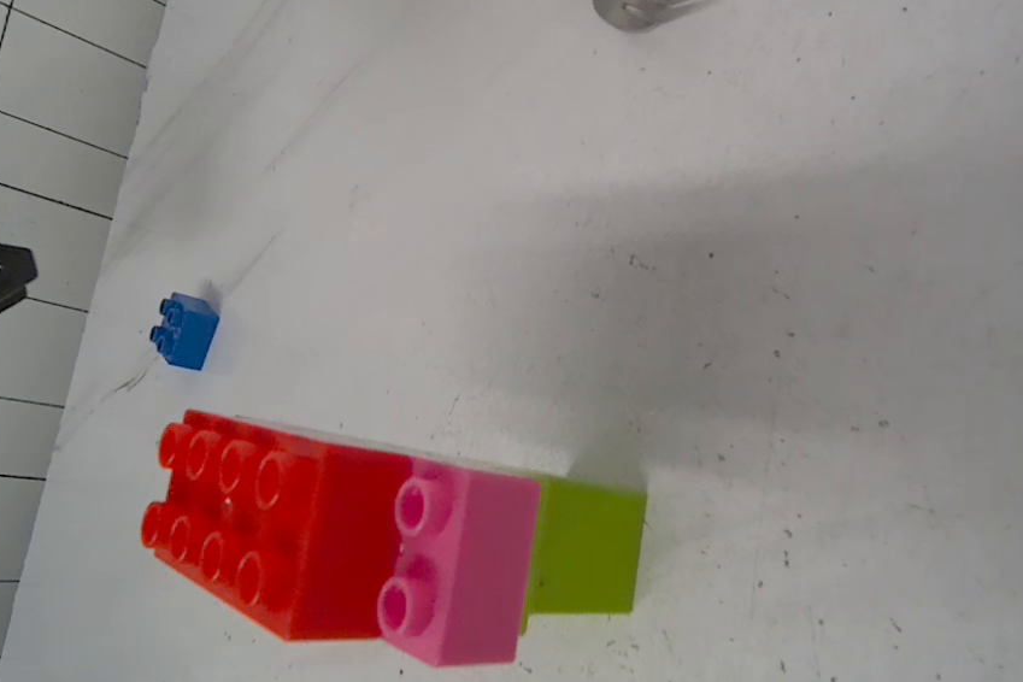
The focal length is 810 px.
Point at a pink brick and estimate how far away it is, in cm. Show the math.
Pixel: (464, 511)
Edges: (397, 557), (528, 579)
Size in pixels = sqrt((528 - 397)**2 + (579 - 557)**2) = 133 px
True size ~ 2.5 cm
Depth = focal length * true size / size in pixels = 810 * 2.5 / 133 = 15.2 cm
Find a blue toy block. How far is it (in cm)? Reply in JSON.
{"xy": [192, 321], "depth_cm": 45.3}
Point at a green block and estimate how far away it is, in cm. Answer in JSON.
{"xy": [593, 522], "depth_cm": 21.7}
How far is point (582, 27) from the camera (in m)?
0.294
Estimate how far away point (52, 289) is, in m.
0.699
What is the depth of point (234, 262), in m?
0.468
